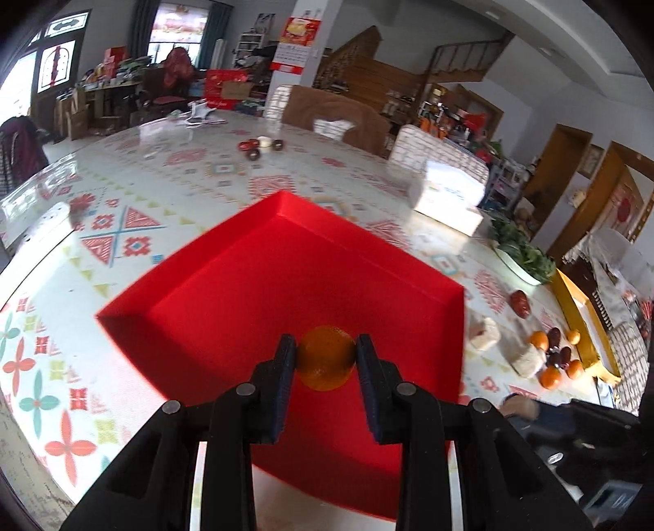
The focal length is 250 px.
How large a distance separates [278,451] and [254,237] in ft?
0.66

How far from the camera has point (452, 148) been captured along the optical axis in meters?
0.79

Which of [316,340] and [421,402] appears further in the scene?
[316,340]

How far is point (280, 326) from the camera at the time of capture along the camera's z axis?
189mm

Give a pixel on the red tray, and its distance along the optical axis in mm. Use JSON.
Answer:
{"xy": [254, 286], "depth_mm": 208}

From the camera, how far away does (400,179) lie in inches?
22.10

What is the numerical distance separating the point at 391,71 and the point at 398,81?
0.992 ft

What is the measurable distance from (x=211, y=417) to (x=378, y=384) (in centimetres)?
5.7

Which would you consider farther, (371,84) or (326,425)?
(371,84)

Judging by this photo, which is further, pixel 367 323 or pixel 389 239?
pixel 389 239

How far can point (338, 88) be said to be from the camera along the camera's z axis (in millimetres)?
2955

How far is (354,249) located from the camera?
27.7 cm

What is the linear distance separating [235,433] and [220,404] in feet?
0.05

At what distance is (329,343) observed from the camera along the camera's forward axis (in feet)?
0.37

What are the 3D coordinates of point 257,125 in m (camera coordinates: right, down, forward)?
(-0.194, -0.423, 0.597)

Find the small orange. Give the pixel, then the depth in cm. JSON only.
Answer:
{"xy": [326, 358], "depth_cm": 10.9}

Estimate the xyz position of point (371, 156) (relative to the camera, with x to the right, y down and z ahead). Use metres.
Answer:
(0.128, -0.336, 0.644)

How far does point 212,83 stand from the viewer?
1842 millimetres

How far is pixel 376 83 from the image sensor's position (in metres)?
3.10
